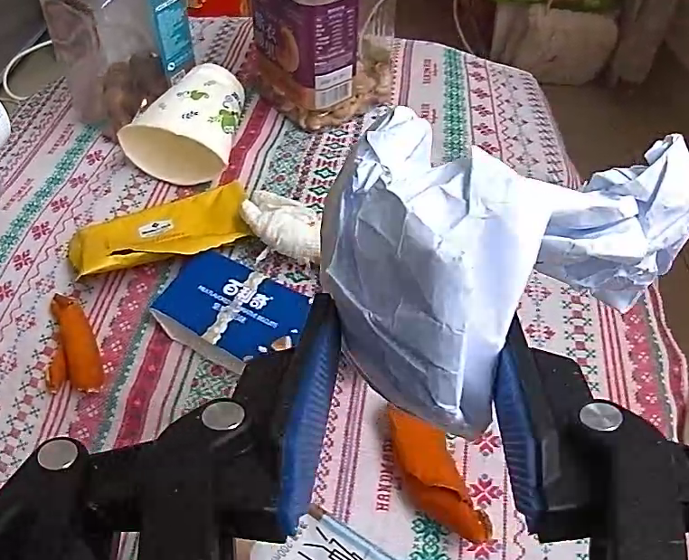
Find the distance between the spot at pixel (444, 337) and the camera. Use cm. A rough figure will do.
around 10 centimeters

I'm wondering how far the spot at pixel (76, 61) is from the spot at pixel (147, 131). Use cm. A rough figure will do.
around 10 centimeters

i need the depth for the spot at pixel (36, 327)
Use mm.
around 312 millimeters

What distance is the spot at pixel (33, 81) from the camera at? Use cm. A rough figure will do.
around 93 centimeters

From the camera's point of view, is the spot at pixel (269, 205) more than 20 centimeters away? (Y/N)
Y

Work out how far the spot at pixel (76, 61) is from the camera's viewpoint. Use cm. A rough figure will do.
around 38 centimeters

